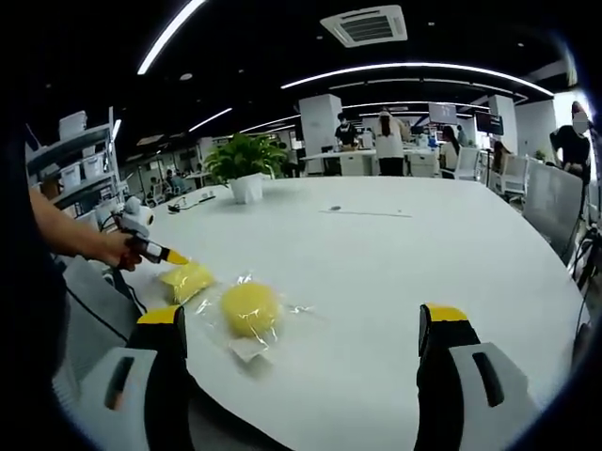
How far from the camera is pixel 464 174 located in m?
1.75

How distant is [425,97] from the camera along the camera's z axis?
4181 millimetres

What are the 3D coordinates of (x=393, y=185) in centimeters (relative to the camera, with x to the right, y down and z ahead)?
(42.2, -17.0, 84.0)

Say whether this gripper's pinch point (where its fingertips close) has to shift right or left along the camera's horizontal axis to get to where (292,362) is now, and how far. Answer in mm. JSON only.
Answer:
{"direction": "left", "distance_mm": 23}

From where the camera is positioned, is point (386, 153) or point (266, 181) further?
point (386, 153)

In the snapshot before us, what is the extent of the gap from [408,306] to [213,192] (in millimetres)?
1511

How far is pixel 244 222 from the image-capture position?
2.190ft

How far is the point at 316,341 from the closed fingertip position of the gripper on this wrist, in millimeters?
122

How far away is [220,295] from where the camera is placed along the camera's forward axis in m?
0.31

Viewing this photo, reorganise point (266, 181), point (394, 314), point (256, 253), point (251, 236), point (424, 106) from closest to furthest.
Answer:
point (394, 314) → point (256, 253) → point (251, 236) → point (266, 181) → point (424, 106)

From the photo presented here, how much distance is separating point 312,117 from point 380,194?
197.93 inches

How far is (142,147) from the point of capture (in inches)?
180.37

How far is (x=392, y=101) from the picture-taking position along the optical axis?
15.510 ft

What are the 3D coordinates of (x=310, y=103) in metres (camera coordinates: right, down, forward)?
(0.234, -3.287, 4.792)

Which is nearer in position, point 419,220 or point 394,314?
point 394,314

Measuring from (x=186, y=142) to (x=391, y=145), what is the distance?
20.156ft

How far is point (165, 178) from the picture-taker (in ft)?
16.26

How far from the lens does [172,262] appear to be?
13.69 inches

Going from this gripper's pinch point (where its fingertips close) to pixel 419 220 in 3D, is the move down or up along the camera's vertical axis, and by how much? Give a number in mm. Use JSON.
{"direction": "up", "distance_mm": 60}

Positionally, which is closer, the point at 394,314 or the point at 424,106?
the point at 394,314

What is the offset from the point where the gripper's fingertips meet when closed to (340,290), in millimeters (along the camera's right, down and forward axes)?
(48, 51, 163)

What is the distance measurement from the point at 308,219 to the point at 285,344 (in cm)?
42.1

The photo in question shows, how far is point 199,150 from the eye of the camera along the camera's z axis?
530.0 cm

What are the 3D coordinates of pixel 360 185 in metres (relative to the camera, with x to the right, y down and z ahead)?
(0.281, -0.177, 0.916)

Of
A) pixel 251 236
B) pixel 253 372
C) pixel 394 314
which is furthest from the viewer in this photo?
pixel 251 236

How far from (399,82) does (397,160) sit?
3568 mm

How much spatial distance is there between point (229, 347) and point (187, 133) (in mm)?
6865
